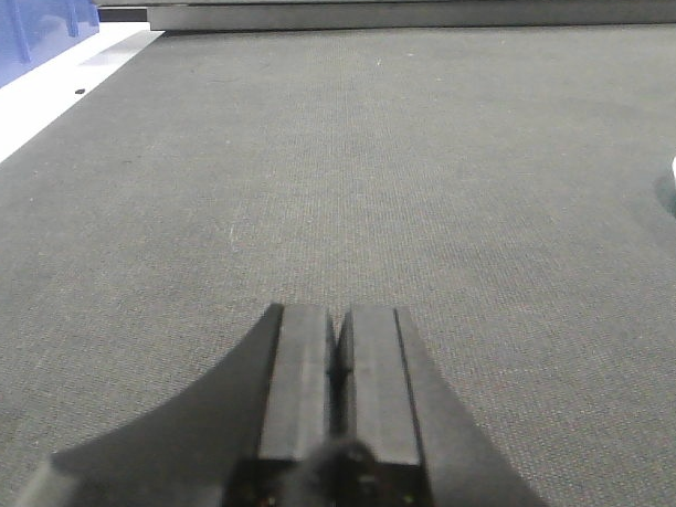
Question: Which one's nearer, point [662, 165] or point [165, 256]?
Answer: Point [165, 256]

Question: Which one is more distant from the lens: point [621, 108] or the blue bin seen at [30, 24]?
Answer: The blue bin seen at [30, 24]

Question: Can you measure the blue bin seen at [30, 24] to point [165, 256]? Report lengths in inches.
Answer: 24.1 inches

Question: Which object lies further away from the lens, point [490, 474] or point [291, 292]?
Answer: Point [291, 292]

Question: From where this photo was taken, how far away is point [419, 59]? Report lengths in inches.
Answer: 29.8 inches

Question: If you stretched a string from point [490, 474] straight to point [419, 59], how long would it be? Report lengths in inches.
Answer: 29.7 inches

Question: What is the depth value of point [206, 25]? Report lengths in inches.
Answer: 38.5 inches

